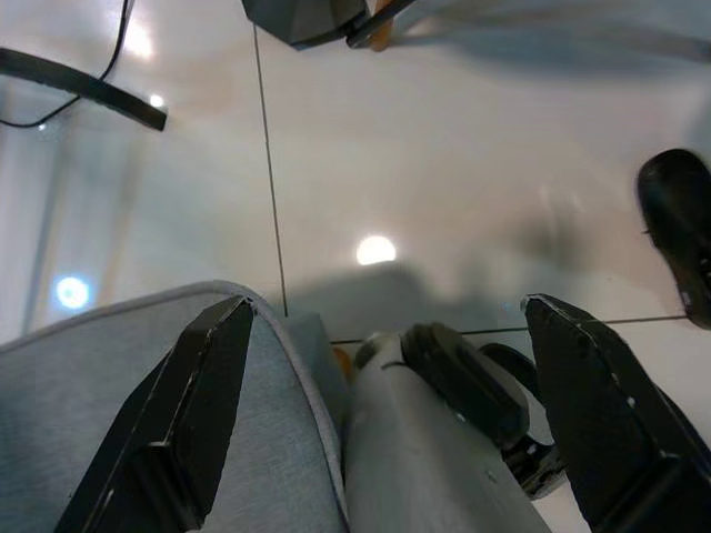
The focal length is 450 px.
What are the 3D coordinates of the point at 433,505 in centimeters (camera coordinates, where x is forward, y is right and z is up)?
(15.6, 2.6, -8.3)

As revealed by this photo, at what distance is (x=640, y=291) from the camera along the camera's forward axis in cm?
52.8

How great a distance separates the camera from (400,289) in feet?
1.929

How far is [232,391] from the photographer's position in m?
0.097

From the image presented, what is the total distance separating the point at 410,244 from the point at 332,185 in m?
0.131

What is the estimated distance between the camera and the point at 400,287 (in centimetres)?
58.8

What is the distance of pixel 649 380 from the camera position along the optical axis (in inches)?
3.00

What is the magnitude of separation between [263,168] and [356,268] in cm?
19.1

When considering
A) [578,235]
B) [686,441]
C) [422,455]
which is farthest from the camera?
[578,235]

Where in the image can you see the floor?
[444,167]

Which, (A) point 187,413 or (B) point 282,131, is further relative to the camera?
(B) point 282,131

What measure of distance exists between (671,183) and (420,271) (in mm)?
300

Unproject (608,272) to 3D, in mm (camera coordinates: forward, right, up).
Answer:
(536, 295, -10)

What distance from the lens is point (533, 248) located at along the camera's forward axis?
21.77 inches

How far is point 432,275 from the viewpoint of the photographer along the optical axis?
57.9cm

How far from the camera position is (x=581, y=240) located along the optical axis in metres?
0.543

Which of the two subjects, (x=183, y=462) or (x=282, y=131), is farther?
(x=282, y=131)

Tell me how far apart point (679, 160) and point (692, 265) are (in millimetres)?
121
